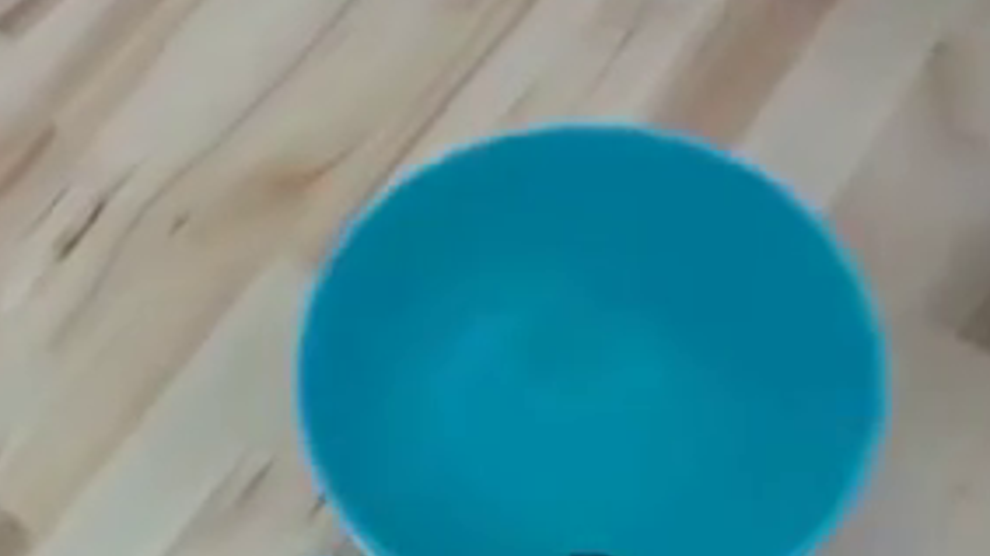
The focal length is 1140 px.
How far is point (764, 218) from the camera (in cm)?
31.5
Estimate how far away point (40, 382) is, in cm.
46.5
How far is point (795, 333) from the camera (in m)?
0.31
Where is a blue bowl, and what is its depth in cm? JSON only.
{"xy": [592, 344], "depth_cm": 34.5}
